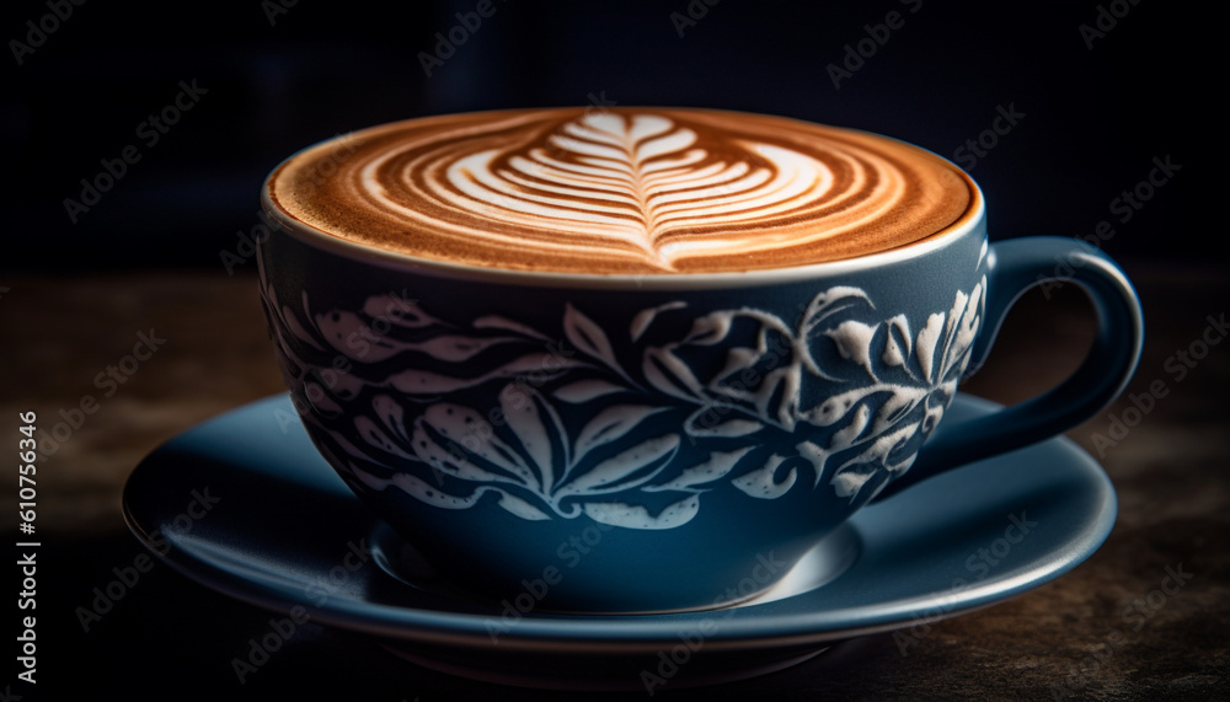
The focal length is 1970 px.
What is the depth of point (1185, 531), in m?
0.368
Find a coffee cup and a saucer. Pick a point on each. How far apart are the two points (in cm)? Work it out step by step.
Coffee cup: pixel (646, 342), depth: about 27.5 cm
Saucer: pixel (383, 593), depth: about 30.0 cm
Offset across the image: about 5.5 cm
Depth offset = 30.0 - 27.5 = 2.5 cm
Distance = sqrt(offset across the image^2 + depth offset^2) = sqrt(5.5^2 + 2.5^2) = 6.0 cm
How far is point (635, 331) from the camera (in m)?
0.274
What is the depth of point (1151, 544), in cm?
36.3
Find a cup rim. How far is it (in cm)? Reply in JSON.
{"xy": [625, 280], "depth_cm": 27.1}
